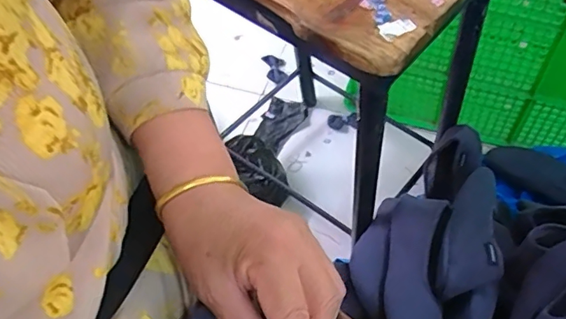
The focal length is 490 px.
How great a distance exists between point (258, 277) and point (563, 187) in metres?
0.763

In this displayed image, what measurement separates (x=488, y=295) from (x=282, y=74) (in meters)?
0.723

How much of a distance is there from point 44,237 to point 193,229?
106 mm

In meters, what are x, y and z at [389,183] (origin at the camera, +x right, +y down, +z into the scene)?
(0.224, 0.050, 0.993)

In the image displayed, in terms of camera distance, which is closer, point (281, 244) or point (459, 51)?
point (281, 244)

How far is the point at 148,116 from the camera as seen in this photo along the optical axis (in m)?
0.330

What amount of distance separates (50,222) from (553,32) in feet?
2.610

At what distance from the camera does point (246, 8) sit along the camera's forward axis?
52.5 centimetres

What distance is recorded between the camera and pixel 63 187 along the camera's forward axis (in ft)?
0.684

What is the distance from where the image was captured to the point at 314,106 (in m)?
1.088

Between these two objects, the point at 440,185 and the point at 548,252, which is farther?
the point at 440,185

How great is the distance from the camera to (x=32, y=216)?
0.194m

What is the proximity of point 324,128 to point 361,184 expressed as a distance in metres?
0.445

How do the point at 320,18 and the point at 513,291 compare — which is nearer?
the point at 320,18

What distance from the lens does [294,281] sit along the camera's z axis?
271 mm

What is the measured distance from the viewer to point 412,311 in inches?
21.57

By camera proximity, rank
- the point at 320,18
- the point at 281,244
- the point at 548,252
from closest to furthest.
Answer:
the point at 281,244 < the point at 320,18 < the point at 548,252

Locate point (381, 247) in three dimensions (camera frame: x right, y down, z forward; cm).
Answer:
(13.4, 11.9, 63.9)

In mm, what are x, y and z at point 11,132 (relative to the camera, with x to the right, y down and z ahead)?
(-93, -8, 196)

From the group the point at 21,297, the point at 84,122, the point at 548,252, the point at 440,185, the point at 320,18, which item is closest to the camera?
the point at 21,297

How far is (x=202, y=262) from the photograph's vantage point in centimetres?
28.7

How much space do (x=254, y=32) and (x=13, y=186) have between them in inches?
40.31

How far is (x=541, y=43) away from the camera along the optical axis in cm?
77.5
